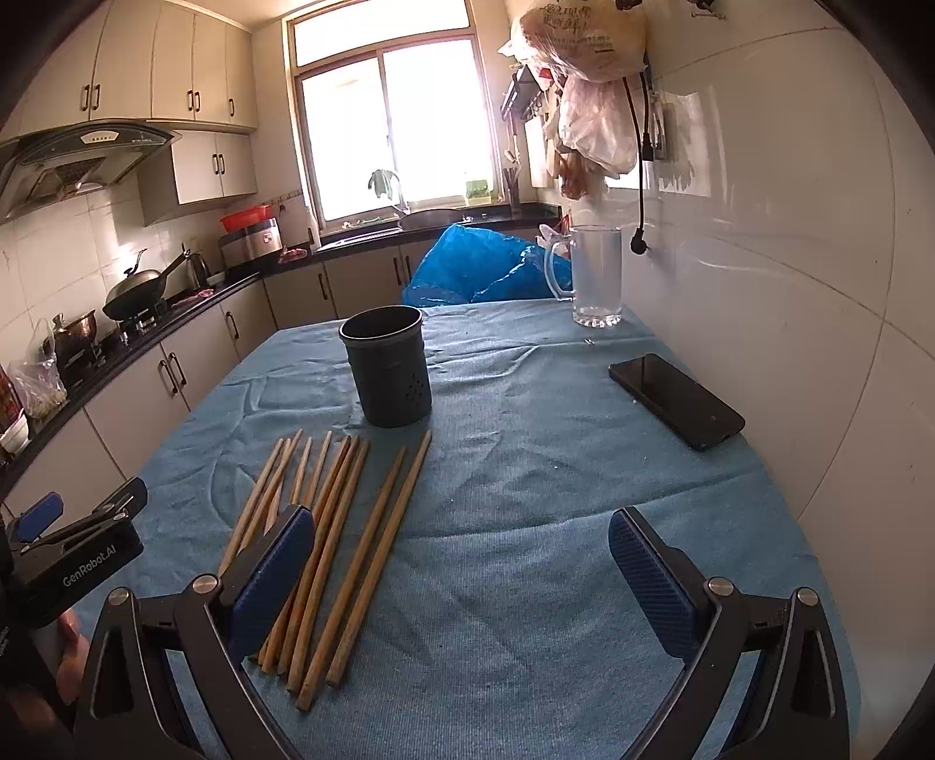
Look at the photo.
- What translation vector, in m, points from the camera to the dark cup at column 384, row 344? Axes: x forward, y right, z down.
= [0.302, -0.066, -0.052]
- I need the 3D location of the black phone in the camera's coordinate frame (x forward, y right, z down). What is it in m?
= [0.298, 0.226, 0.008]
